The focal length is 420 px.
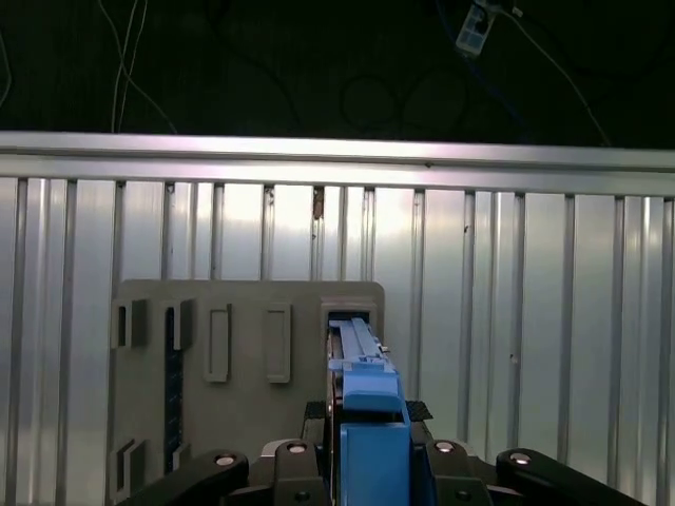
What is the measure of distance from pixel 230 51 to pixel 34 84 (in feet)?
1.914

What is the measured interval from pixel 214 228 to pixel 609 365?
1.088 ft

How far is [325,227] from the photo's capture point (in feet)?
1.086

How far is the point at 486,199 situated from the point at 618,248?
11.3 centimetres

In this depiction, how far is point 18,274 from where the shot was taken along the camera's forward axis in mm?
333

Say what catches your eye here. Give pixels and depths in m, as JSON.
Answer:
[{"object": "blue carrier", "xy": [371, 453], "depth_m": 0.126}]

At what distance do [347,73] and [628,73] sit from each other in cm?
78.3

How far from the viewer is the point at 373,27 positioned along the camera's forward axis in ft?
3.807

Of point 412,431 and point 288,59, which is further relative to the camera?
point 288,59

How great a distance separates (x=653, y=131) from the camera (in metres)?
1.151

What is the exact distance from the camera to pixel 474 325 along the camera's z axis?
1.081 ft

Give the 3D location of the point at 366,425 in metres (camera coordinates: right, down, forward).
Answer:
(0.010, 0.051, 0.129)

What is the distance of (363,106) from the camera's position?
1162 millimetres

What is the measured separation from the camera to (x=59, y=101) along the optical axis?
1195 mm

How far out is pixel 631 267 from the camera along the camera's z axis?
1.078ft

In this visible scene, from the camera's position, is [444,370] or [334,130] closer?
[444,370]

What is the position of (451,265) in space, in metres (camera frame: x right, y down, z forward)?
(0.092, 0.005, 0.330)

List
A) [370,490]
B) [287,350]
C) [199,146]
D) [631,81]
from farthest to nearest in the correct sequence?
1. [631,81]
2. [199,146]
3. [287,350]
4. [370,490]
